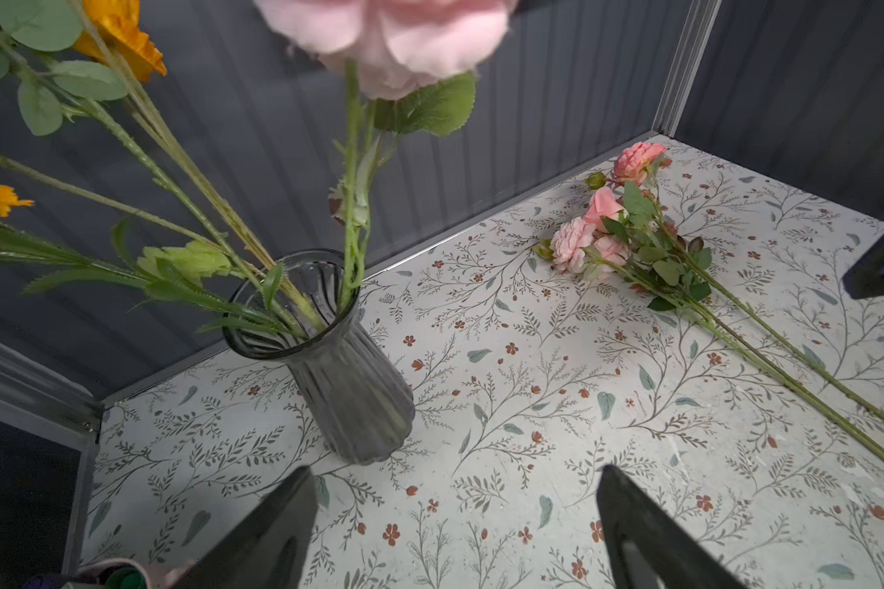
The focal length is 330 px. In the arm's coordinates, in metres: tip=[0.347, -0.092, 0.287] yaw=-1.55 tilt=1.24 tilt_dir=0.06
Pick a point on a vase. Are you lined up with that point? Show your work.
Vase: pixel (381, 403)
Spot straight below the gripper: (493, 582)
Gap right in the picture ~ -0.086 m
Gap up in the picture ~ 0.110 m
Picture right, in the arm's axes = (cos(yaw), sin(yaw)) = (cos(-1.55), sin(-1.55)) = (0.021, -1.000)
Picture up, in the arm's axes = (-sin(yaw), cos(yaw)) = (1.000, 0.021)
Move = gap right * picture right + gap up * picture up = -0.086 * (0.021, -1.000) + 0.110 * (1.000, 0.021) = (0.108, 0.088) m
Goal = tip + move = (0.347, -0.092) + (0.108, 0.088) = (0.455, -0.004) m
Distance to move = sqrt(0.108**2 + 0.088**2) = 0.139 m
Lined up (within 0.02 m)? 0.139 >= 0.02, so no
